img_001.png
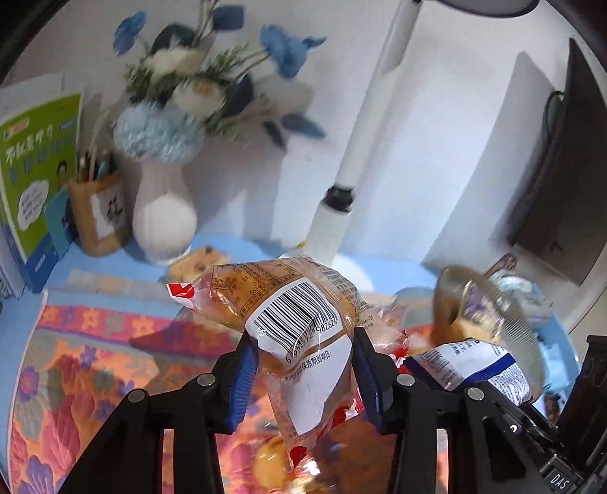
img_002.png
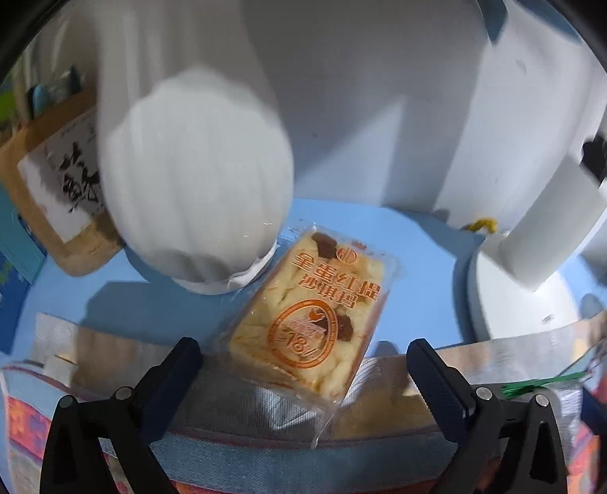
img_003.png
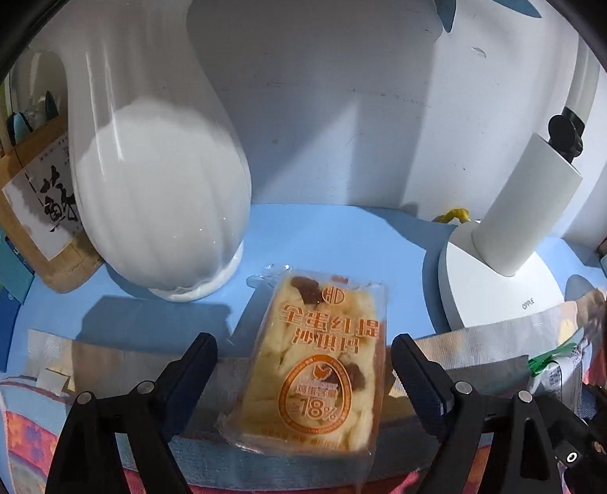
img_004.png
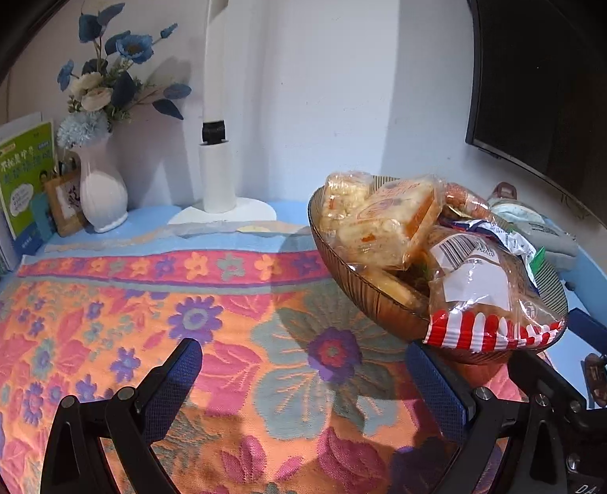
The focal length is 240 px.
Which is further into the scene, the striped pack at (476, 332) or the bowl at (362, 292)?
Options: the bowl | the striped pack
the bowl
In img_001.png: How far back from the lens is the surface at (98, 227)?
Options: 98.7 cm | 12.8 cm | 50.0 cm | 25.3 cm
25.3 cm
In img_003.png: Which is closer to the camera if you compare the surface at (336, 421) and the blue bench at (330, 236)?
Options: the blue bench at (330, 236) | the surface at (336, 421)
the surface at (336, 421)
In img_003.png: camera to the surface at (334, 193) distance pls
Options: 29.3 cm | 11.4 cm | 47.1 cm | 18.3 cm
18.3 cm
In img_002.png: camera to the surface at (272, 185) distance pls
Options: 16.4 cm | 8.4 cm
8.4 cm
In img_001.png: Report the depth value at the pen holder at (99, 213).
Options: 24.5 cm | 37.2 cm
24.5 cm
